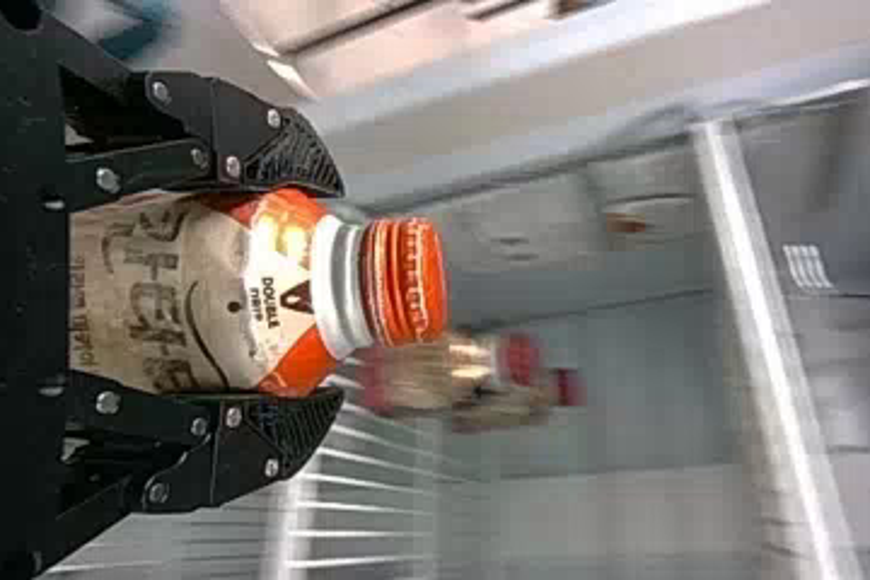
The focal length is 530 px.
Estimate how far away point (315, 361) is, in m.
0.15
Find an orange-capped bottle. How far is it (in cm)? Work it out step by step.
Location: (235, 288)
Opposite edges: (258, 194), (258, 387)
Size in the image = 387 - 194 = 193 px
Real size ≈ 5.3 cm
Distance = focal length * real size / size in the image = 530 * 5.3 / 193 = 14.6 cm
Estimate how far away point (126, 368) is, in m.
0.14
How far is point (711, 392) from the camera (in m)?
0.59
